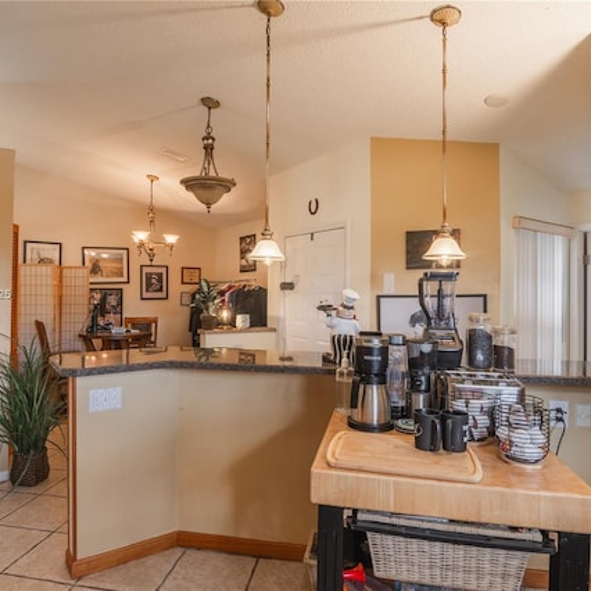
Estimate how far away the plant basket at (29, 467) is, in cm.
296.7
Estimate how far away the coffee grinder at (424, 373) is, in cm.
150.2
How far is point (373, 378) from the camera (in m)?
1.419
